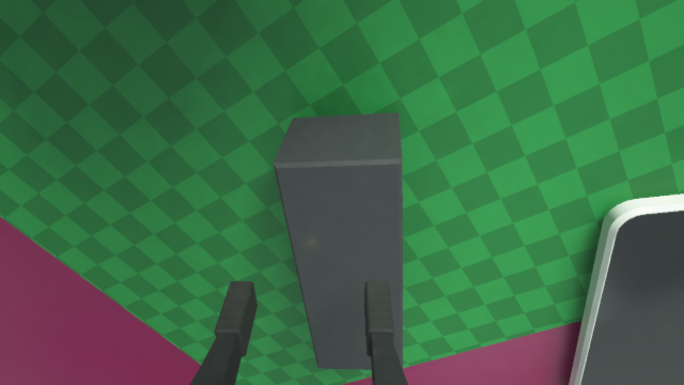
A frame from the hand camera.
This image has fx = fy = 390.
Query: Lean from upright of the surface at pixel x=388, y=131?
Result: 0°.
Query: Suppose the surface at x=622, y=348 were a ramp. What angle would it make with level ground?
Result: 0°.
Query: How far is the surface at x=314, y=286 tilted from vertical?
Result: 90°.
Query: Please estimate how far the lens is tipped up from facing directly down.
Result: 36°.
